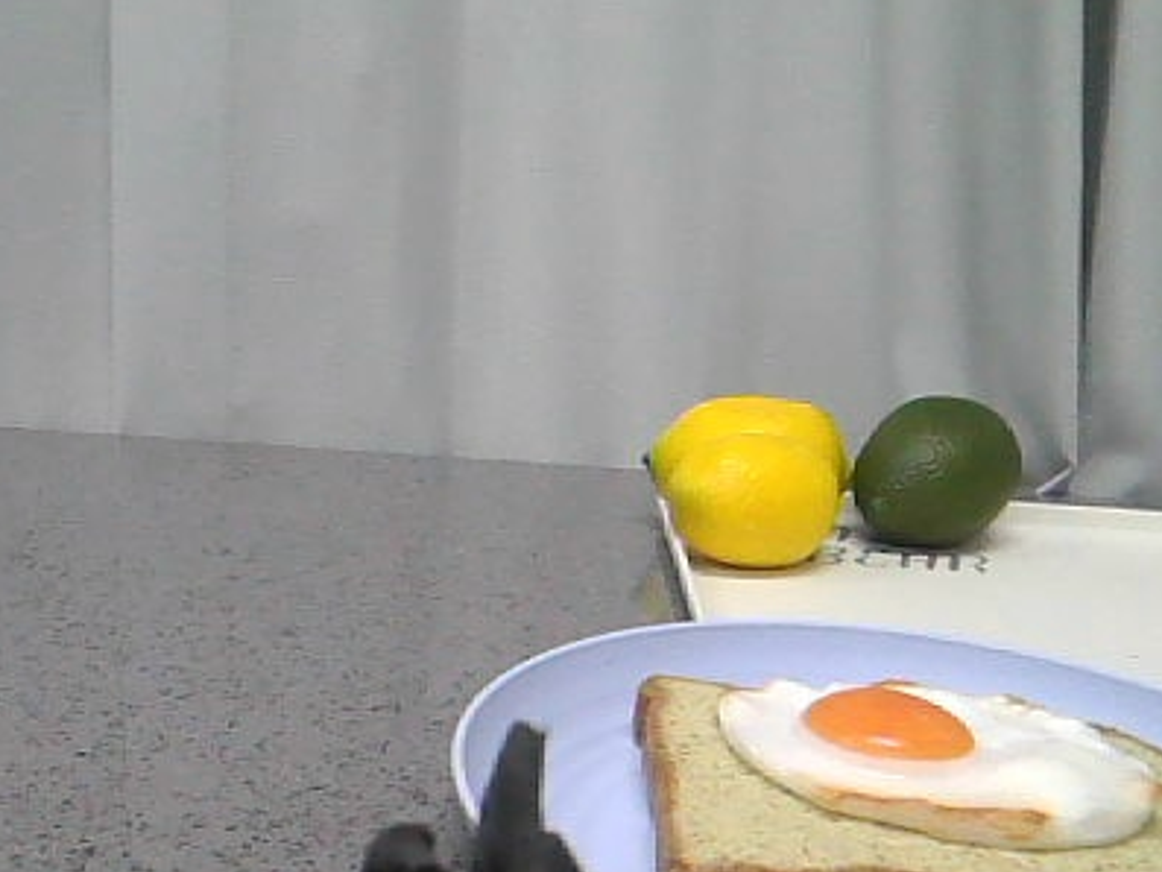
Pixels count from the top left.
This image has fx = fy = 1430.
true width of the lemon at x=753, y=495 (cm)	7.1
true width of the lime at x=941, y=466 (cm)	7.1
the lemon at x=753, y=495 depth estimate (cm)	57.6
